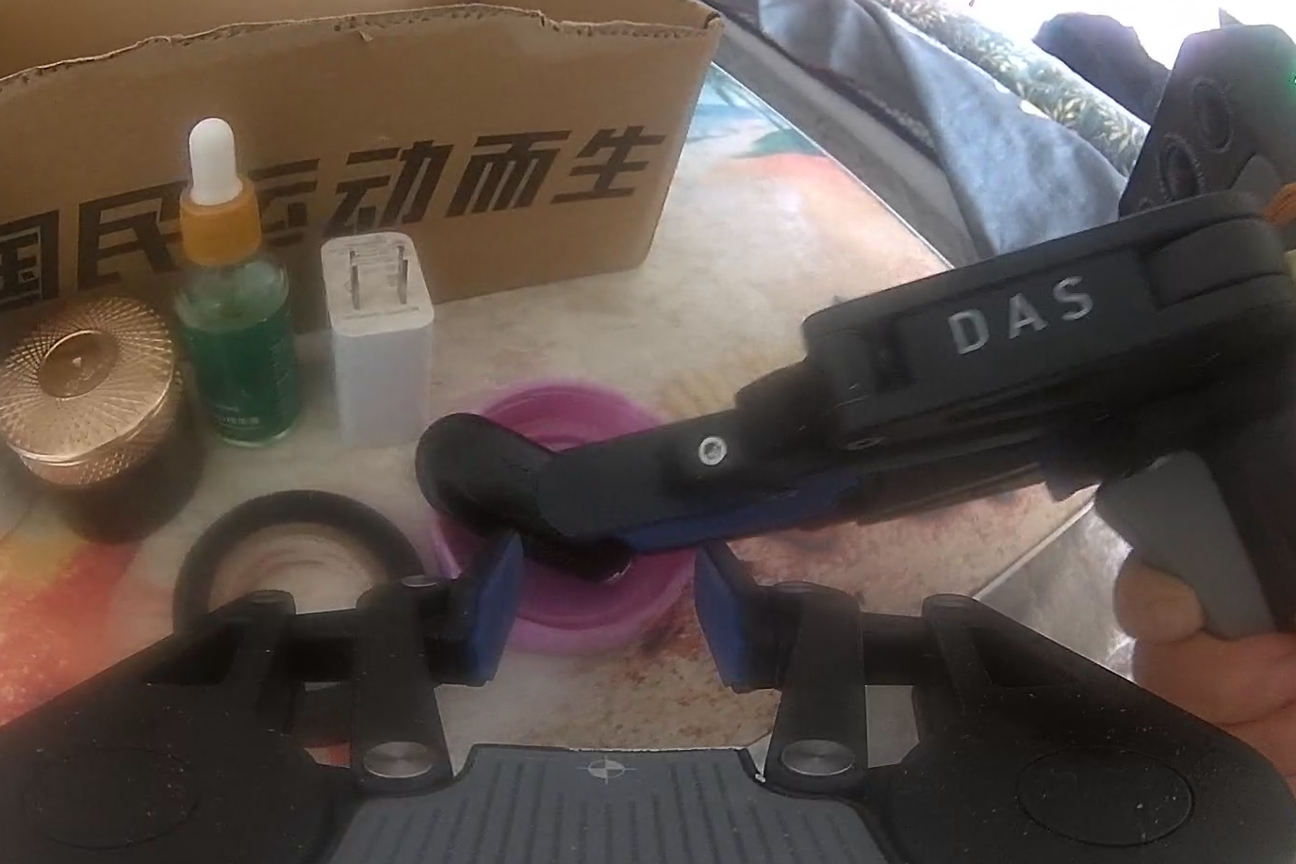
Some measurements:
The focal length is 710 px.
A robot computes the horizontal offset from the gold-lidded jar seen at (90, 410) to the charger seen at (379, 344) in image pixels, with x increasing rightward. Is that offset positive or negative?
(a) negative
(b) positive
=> b
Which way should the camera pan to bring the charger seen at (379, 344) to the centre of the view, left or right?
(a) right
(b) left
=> b
